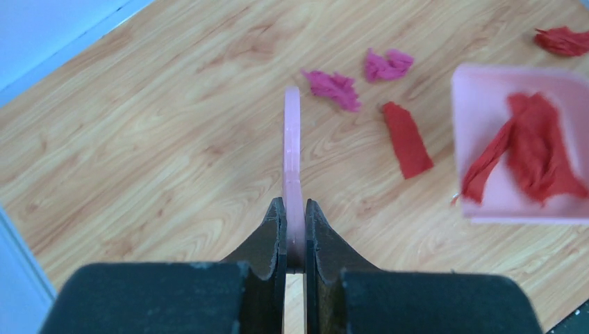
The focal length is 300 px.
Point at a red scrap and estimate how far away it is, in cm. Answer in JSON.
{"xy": [416, 163], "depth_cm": 41.3}
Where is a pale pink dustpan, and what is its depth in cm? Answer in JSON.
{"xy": [483, 83], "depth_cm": 28.1}
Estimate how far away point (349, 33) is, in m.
0.434
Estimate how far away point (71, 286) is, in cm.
3.3
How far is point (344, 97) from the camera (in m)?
0.402
